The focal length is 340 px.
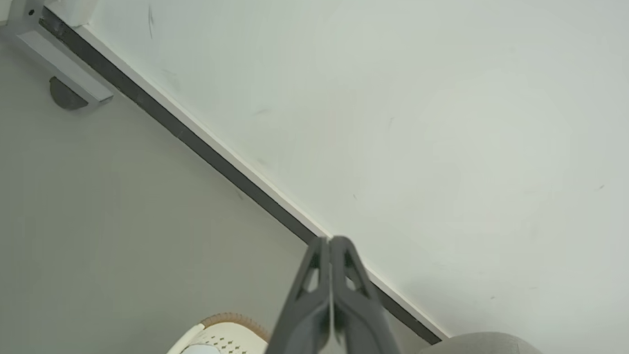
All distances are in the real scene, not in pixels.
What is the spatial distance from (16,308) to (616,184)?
104.4 cm

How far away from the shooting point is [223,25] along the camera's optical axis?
2.214 feet

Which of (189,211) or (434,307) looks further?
(434,307)

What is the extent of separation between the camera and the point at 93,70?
74.5cm

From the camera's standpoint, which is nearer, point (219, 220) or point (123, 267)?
point (123, 267)

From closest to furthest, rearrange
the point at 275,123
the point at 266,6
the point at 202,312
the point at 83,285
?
the point at 83,285, the point at 202,312, the point at 266,6, the point at 275,123

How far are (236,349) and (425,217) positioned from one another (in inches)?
20.48

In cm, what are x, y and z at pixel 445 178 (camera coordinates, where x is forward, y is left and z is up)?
(73.0, -28.5, -0.3)

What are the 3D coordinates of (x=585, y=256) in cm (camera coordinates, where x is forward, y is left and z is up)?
(75.0, -64.4, -18.7)

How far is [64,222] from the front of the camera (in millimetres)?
512

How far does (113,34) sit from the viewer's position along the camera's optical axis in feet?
2.368

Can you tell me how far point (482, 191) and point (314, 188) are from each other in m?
0.375

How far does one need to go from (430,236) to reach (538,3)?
19.58 inches

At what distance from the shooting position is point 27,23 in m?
0.583

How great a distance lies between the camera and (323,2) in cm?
62.6

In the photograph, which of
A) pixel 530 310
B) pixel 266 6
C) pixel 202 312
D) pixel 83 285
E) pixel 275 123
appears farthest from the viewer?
pixel 530 310

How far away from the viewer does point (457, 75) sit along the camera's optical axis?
2.090 feet

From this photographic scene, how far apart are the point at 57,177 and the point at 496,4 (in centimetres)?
77.2

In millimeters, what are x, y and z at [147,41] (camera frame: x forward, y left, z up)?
(716, 333, 271)

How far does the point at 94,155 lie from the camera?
62.4cm

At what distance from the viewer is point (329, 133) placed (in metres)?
0.734

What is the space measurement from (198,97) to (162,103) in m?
0.082
